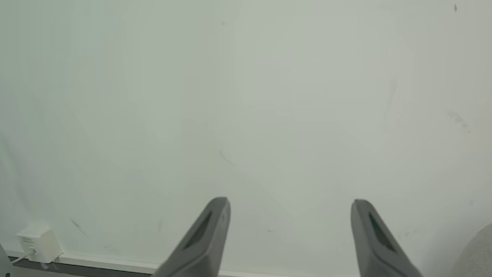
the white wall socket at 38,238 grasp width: 9.3 cm.
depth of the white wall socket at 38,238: 76.8 cm.
